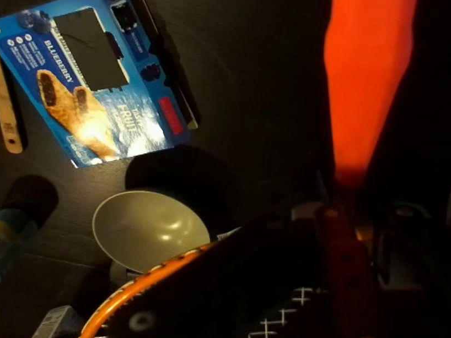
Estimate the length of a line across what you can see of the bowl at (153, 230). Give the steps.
Physical span: about 14.9 cm
Edge pixels: (100, 248), (188, 206)
Apparent span = sqrt((188 - 100)^2 + (248 - 206)^2) = 98 px
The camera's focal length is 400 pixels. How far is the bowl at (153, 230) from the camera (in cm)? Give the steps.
Distance = focal length * physical span / apparent span = 400 * 14.9 / 98 = 60.8 cm
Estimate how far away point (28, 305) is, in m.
0.79
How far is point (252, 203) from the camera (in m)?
0.61
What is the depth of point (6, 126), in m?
0.54
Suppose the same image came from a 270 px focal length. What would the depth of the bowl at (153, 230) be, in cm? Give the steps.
Distance = focal length * physical span / apparent span = 270 * 14.9 / 98 = 41.1 cm
